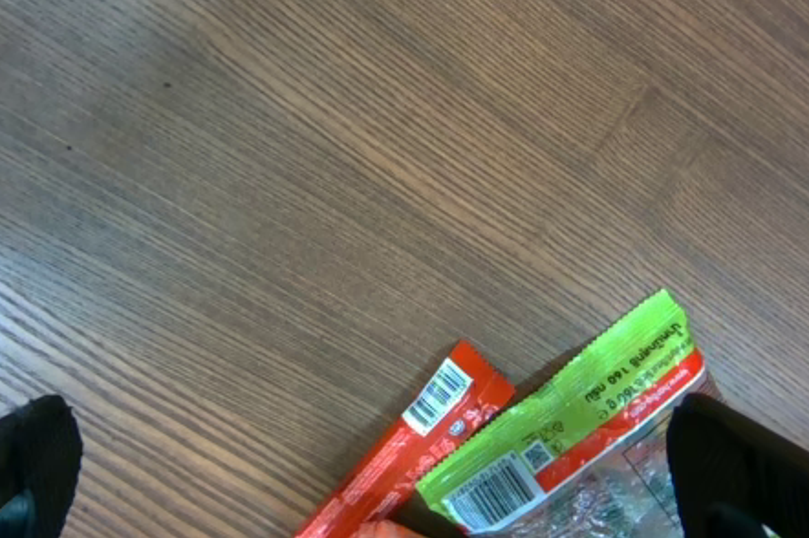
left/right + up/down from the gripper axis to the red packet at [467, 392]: right: 1.6 inches / down: 4.4 inches
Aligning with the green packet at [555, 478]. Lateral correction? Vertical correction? right: 3.1 inches / down: 5.8 inches
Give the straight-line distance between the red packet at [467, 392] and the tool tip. 7.0 inches
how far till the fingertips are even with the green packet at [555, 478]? 4.5 inches
